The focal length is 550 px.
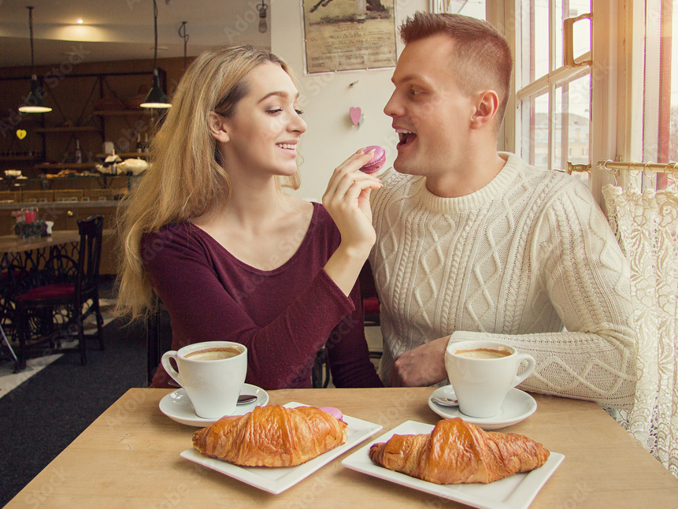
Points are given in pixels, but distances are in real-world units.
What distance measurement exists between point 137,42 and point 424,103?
25.3 ft

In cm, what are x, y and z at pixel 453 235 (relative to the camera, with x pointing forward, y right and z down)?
(131, 27, -4)

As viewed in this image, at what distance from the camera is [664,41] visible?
1.09 meters

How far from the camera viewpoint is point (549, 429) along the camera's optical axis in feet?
2.77

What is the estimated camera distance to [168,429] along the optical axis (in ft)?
2.90

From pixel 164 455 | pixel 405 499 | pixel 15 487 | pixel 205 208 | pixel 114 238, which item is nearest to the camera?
pixel 405 499

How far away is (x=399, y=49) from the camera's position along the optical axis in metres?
3.64

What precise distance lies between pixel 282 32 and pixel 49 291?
2.49 metres

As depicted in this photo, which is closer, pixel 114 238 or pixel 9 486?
pixel 9 486

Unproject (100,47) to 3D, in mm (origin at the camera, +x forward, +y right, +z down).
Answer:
(8321, -3548, -3076)

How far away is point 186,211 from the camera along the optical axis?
4.94ft

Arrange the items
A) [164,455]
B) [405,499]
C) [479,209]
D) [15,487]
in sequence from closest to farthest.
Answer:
[405,499], [164,455], [479,209], [15,487]

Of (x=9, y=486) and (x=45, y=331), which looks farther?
(x=45, y=331)

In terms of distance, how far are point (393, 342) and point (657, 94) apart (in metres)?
0.83

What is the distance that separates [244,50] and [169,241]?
0.59m

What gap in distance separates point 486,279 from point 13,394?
3223 mm

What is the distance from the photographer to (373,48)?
3651 millimetres

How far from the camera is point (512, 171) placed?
1329mm

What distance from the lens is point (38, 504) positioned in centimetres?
68

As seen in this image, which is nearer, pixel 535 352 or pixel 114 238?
pixel 535 352

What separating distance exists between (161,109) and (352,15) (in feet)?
17.7

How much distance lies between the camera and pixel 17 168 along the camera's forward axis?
999cm

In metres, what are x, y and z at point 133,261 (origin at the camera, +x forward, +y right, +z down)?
(1.46, -0.54, 0.02)
